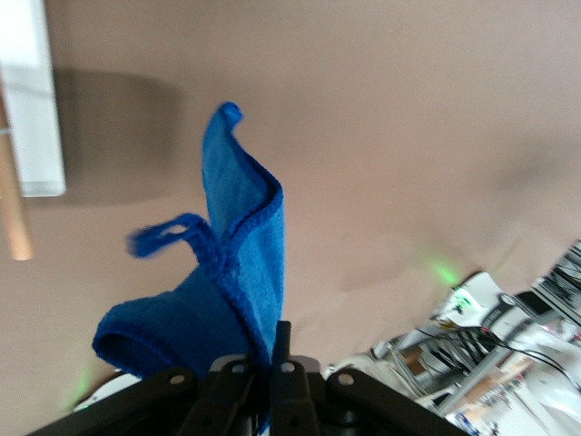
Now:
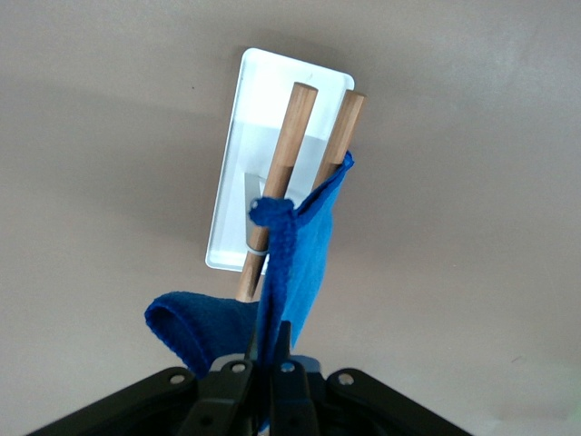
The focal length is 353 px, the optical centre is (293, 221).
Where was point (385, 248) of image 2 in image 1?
[172, 146]
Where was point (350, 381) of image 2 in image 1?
on the gripper
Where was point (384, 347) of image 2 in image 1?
hidden
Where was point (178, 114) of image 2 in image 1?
out of view
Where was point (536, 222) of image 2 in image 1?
[325, 99]
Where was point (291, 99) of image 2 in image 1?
out of view
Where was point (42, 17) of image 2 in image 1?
out of view
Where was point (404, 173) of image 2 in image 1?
[160, 51]
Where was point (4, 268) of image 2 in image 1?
out of view
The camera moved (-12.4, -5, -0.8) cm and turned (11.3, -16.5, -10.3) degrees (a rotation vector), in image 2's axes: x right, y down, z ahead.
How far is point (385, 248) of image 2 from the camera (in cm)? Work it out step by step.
Same point in image 1: (172, 146)
Lens distortion: small
With the camera's turn undone = (172, 146) rotated by (-11.3, 16.5, 10.3) degrees = (287, 209)
Shift in x = 287 - 385 = -98 px
Pixels from centre = 287 - 293 = -6 px
Depth = (focal length * move right - pixels from centre * move ahead) / shift = (353 * (-12.4) - (-6) * (-0.8)) / (-98) = (-4377.2 - 4.8) / (-98) = -4382 / (-98) = 44.7 cm
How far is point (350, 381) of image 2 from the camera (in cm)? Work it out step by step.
Same point in image 1: it moves with the camera, so can't triangulate
Depth by eye ≈ 10.8 cm
